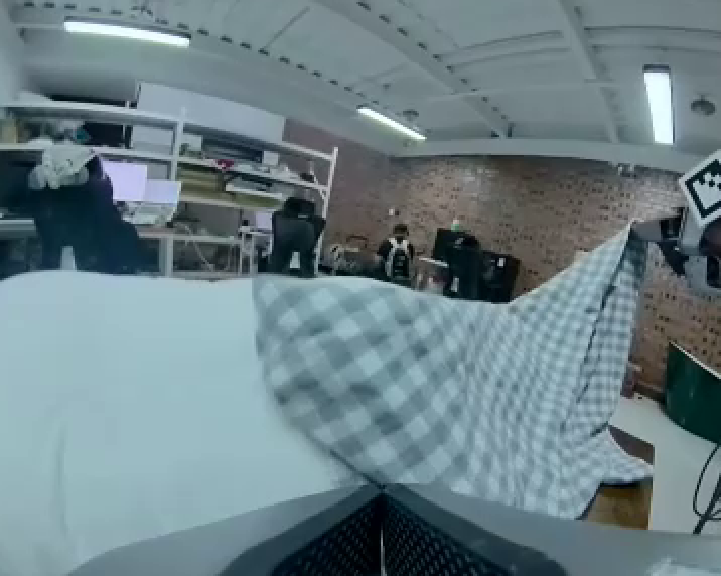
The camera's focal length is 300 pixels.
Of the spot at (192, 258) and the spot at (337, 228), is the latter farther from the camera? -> Yes
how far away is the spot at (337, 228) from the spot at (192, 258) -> It's about 3.72 m.
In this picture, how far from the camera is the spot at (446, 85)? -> It's 2.94 m away.
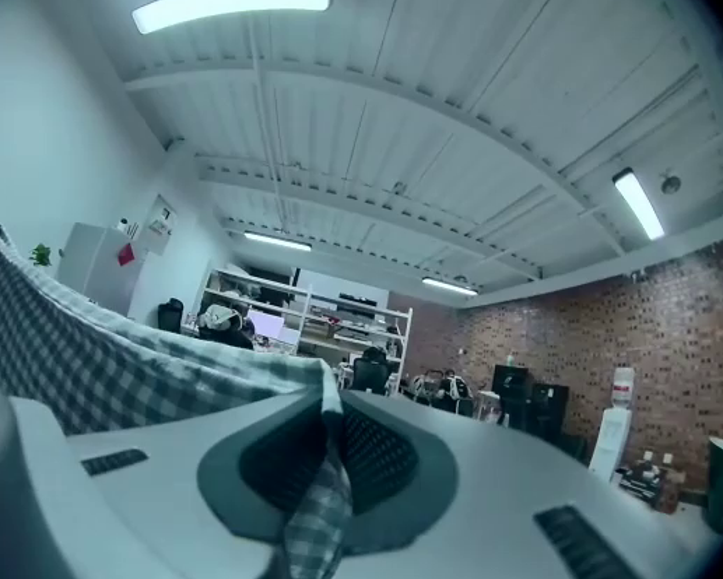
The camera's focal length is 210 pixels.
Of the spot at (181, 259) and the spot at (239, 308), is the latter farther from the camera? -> Yes
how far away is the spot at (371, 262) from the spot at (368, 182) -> It's about 1.99 m.
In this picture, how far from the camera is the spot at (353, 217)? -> It's 2.97 m away.
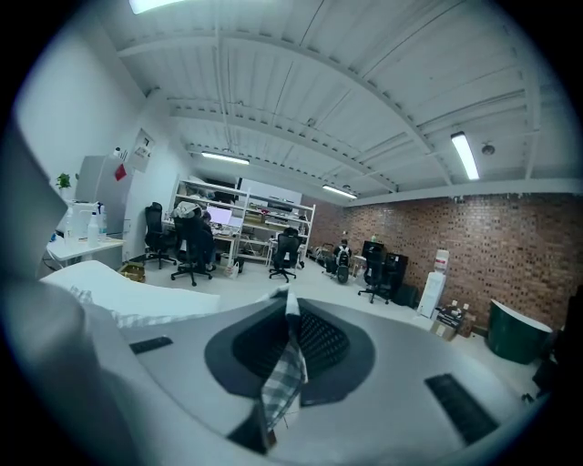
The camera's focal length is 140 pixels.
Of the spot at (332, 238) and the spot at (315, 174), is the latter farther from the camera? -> No
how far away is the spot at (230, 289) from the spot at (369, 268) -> It's about 2.64 m.
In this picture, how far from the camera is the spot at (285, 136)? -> It's 2.17 m away.
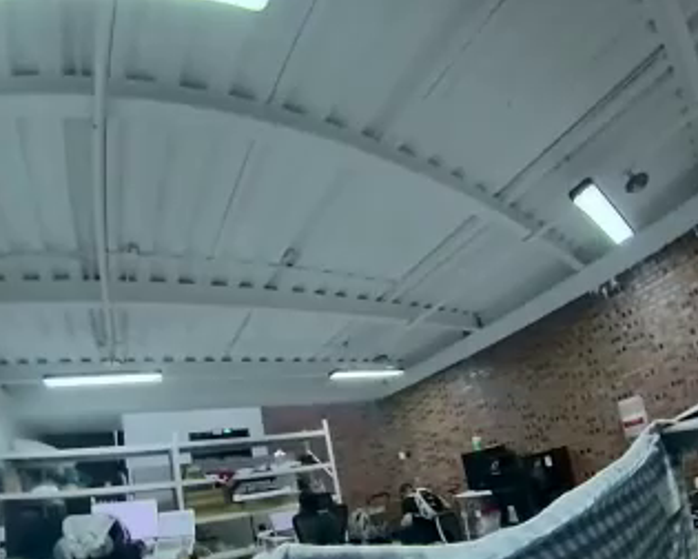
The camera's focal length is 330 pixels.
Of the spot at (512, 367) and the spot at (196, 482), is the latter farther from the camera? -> No
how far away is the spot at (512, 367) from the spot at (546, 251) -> It's about 1.41 m.
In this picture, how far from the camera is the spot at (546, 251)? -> It's 3.55 m away.
